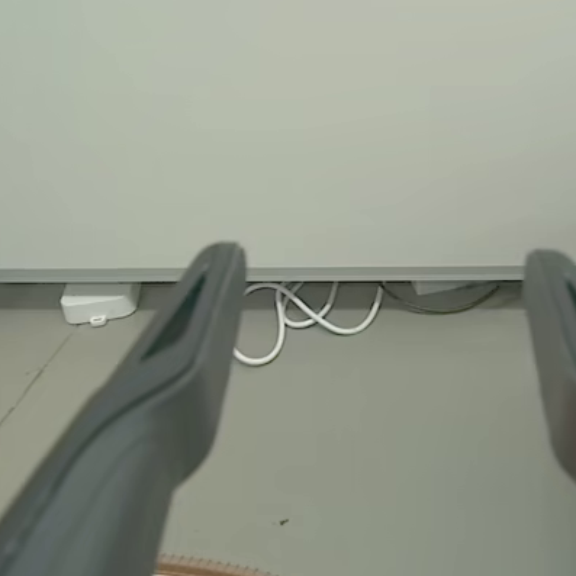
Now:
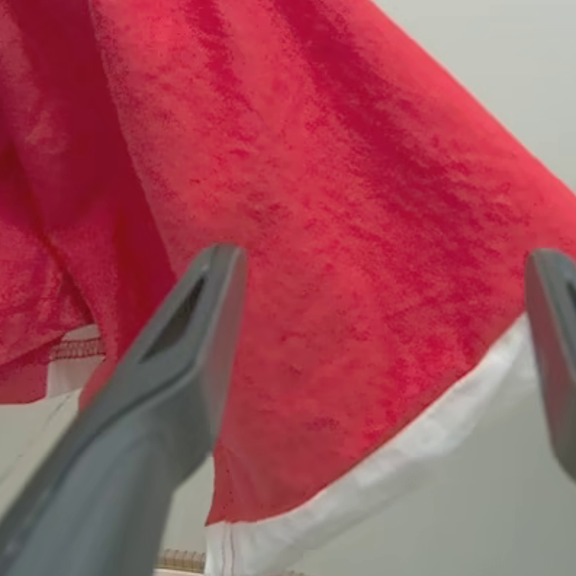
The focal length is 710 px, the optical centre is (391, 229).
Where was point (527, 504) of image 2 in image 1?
[489, 488]
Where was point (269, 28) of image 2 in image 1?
moved
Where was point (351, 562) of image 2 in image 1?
[313, 555]
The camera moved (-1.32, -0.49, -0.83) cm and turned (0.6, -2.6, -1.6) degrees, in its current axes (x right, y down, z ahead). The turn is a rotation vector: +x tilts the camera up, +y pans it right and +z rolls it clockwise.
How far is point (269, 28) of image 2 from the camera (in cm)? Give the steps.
Same point in image 1: it moved, so can't triangulate
Estimated depth ≈ 15.7 cm
